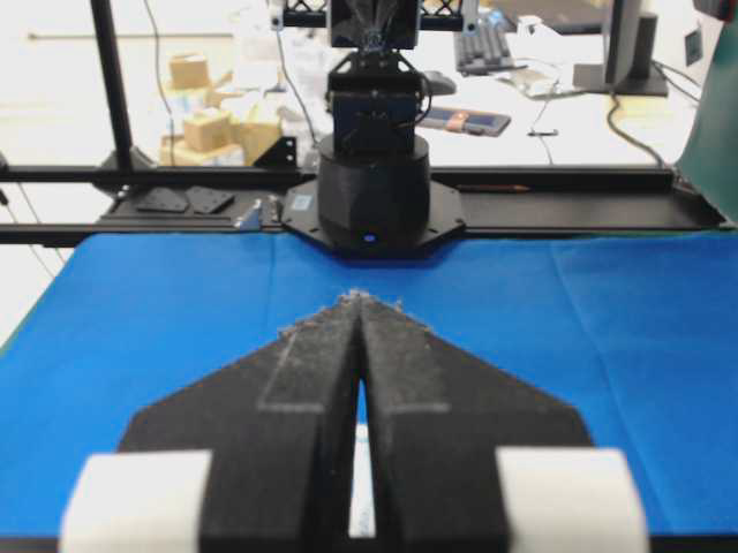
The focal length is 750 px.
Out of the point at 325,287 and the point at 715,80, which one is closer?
the point at 325,287

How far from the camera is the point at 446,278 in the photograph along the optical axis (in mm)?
742

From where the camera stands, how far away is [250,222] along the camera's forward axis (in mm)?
811

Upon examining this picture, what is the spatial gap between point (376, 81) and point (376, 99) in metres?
0.018

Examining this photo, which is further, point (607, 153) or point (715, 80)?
point (607, 153)

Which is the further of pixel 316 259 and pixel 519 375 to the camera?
pixel 316 259

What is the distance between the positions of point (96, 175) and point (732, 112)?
75.6 centimetres

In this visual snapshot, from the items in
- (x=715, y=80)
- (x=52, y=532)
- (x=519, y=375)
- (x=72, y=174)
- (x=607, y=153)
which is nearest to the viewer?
(x=52, y=532)

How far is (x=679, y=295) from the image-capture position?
2.346 feet

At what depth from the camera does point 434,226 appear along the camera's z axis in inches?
31.37

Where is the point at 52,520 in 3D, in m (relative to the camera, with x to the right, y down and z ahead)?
(-0.200, 0.148, 0.479)

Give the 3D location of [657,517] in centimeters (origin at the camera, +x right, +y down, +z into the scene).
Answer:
(19.0, 14.9, 48.5)

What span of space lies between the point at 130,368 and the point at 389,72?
0.369 metres

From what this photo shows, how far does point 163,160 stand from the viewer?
39.84 inches

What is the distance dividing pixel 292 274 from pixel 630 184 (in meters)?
0.466

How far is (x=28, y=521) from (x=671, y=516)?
1.361 feet

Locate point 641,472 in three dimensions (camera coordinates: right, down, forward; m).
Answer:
(0.192, 0.128, 0.520)

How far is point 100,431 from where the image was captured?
1.804 feet

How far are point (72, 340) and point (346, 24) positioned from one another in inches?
14.96

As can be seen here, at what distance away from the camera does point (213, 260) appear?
0.766 meters

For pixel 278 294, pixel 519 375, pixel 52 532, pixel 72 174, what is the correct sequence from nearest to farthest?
pixel 52 532, pixel 519 375, pixel 278 294, pixel 72 174

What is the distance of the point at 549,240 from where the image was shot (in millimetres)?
814

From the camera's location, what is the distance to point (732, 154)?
0.816 m
